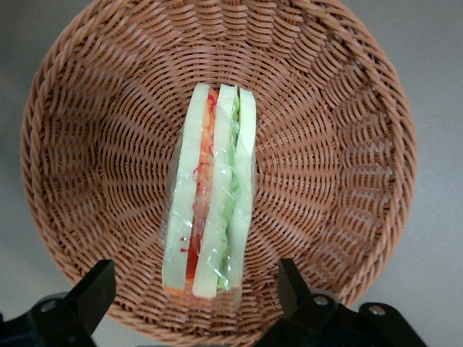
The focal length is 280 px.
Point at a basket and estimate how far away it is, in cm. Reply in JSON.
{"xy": [348, 144], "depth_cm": 23.1}
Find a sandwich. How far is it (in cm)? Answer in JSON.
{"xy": [210, 195], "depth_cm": 16.8}
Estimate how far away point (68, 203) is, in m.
0.236
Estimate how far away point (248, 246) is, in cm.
26.2
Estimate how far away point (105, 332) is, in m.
0.305
